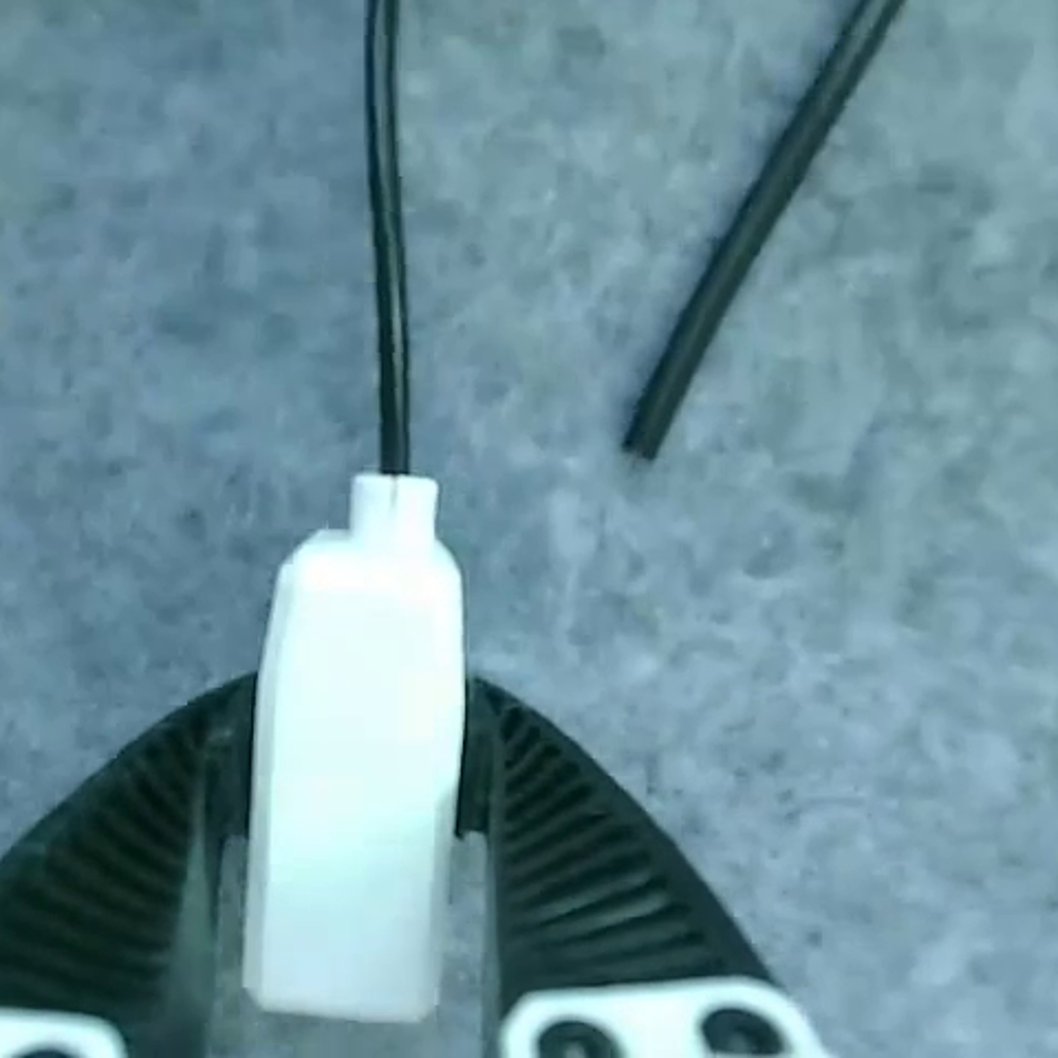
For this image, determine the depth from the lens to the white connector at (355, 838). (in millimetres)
Depth: 107 mm.
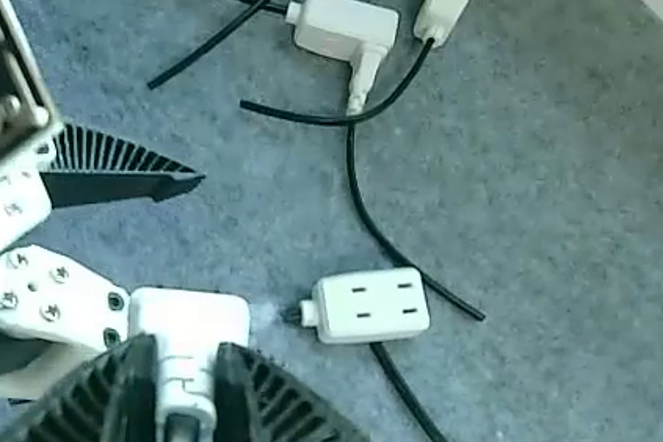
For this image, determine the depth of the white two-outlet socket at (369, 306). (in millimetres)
Depth: 314 mm.
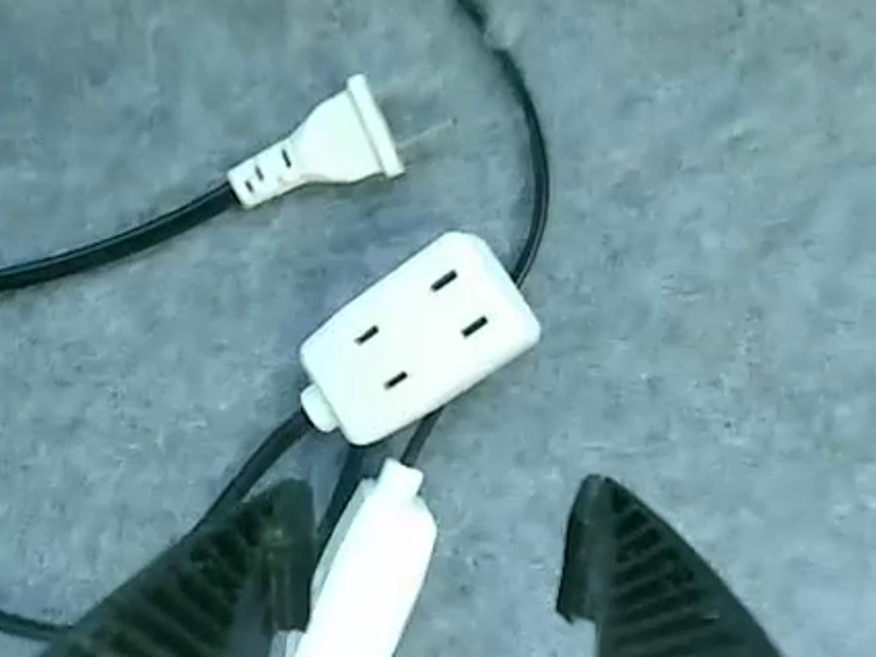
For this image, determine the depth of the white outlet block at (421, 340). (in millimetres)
Depth: 202 mm.
